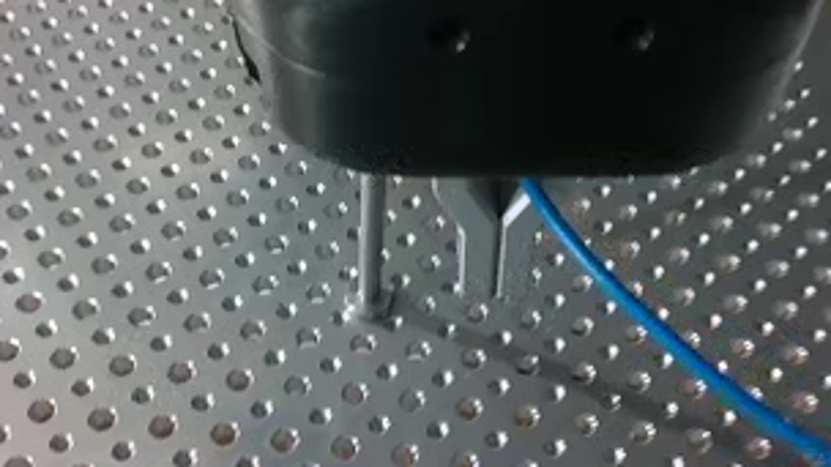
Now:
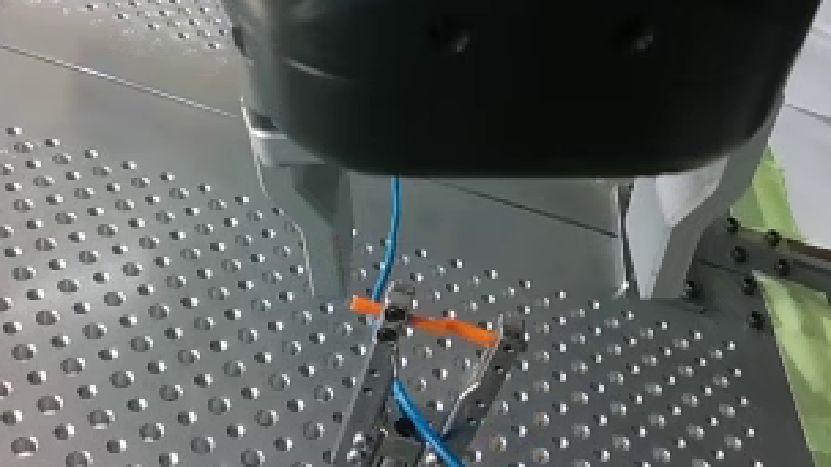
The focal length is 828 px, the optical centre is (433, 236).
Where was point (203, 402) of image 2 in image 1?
[244, 127]
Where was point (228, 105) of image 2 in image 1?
out of view
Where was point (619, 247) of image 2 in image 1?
out of view
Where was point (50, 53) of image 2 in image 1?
out of view
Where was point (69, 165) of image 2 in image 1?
out of view
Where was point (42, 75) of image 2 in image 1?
out of view
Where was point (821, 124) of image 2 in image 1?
out of view
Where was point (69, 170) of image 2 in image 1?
out of view
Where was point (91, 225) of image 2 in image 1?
out of view
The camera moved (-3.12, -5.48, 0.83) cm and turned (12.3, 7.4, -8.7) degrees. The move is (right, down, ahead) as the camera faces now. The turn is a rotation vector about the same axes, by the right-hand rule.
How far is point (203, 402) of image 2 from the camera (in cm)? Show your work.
Same point in image 1: (244, 127)
Lens distortion: small
Corrected for the turn = (244, 127) rotated by (-12.3, -7.4, 8.7) degrees = (136, 268)
Parallax in y = 268 - 402 = -134 px
Pixels from centre = 268 - 236 = 32 px
Depth = (focal length * move down - pixels from centre * move ahead) / parallax = (828 * (-5.48) - 32 * 0.83) / (-134) = (-4537.44 - 26.56) / (-134) = -4564 / (-134) = 34.1 cm
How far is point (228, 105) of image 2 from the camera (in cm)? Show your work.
Same point in image 1: out of view, so can't triangulate
Depth ≈ 50.0 cm
